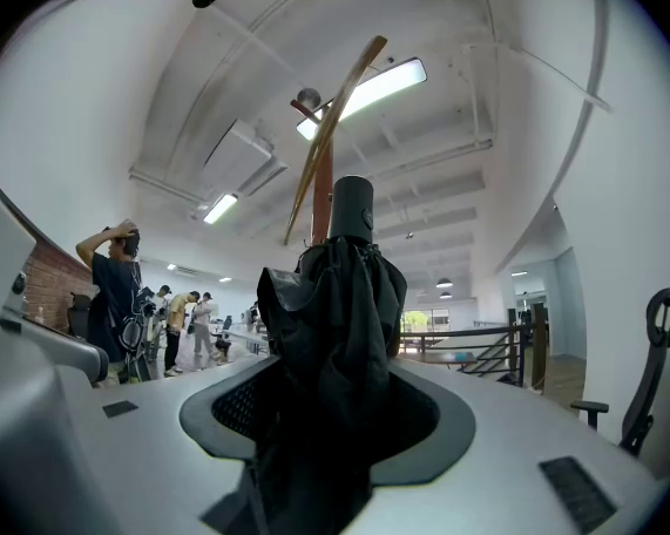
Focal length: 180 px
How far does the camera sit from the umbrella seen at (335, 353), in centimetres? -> Roughly 8.8 cm.
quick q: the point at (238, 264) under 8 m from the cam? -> Yes.
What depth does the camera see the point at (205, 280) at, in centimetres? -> Roughly 377.8 cm.
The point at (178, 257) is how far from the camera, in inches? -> Roughly 115.7 in.
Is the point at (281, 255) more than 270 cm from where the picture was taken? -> Yes.
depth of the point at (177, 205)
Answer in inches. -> Roughly 99.4 in.
